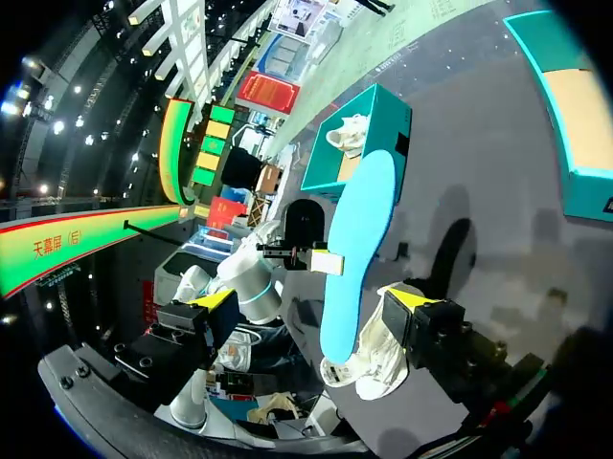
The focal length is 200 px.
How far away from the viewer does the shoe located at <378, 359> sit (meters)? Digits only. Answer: 0.27
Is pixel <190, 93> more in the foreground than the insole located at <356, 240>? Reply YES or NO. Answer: NO
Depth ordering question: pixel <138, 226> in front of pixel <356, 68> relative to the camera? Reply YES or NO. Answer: NO
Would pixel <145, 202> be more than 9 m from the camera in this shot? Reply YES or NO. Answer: NO
